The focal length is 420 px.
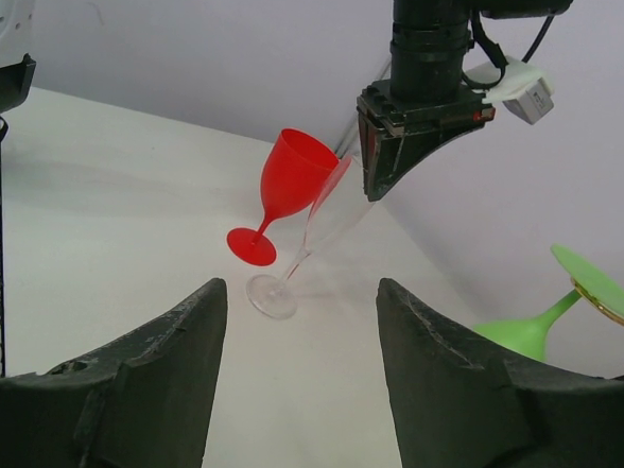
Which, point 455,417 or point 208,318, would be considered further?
point 208,318

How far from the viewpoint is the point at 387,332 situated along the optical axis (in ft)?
0.427

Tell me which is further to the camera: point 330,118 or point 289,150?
point 330,118

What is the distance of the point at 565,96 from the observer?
700mm

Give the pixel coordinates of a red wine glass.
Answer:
(290, 173)

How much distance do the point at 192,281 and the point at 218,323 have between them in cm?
36.1

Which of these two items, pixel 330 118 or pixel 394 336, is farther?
pixel 330 118

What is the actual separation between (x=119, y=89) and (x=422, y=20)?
622mm

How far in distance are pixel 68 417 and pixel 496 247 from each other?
0.820m

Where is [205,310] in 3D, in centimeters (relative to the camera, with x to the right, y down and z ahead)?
(-2.9, 2.1, 11.2)

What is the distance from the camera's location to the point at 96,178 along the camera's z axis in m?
0.524

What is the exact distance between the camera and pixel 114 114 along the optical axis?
66.6 cm

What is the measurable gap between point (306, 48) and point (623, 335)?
2.482ft

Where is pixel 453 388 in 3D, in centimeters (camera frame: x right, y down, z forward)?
(2.6, 2.8, 7.5)

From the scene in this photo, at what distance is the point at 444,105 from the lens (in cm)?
33.2

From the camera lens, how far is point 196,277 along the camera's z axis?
482mm

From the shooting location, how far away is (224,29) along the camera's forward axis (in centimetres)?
75.1

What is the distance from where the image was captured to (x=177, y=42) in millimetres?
731
